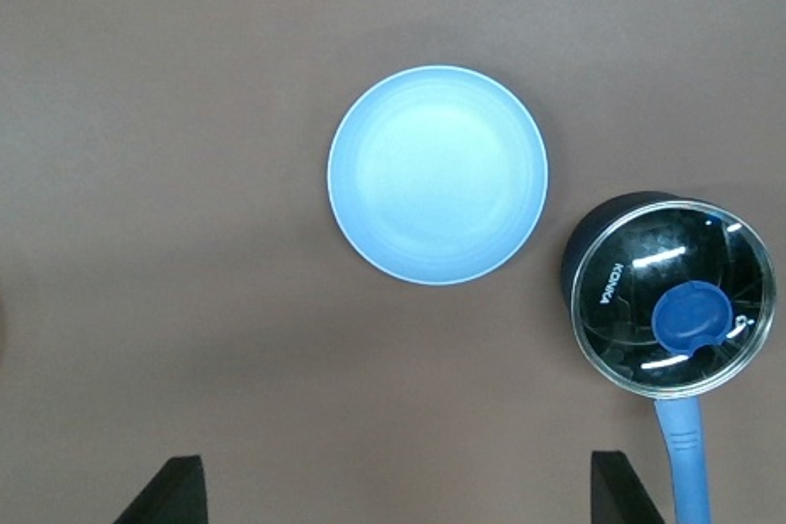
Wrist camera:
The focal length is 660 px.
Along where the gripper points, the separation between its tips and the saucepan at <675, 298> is 0.326m.
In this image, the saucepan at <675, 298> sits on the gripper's right.
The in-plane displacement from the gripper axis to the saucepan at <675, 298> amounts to 0.190m right and 0.032m down.
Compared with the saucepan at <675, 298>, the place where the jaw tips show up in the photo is lower.
